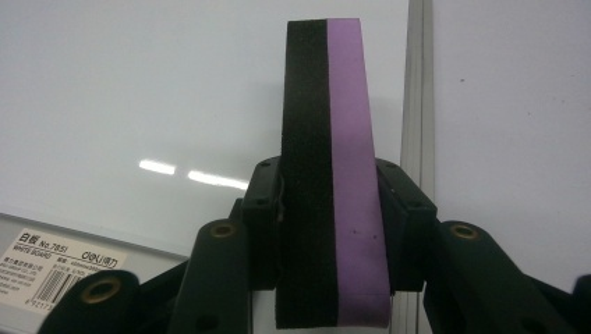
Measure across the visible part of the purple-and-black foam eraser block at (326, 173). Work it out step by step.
Real size ≈ 2.8 cm
Edge pixels: (282, 173), (375, 173)
Size in the image = 375 − 282 = 93 px
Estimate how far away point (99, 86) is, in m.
0.20
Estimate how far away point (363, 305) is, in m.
0.08
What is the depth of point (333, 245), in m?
0.08
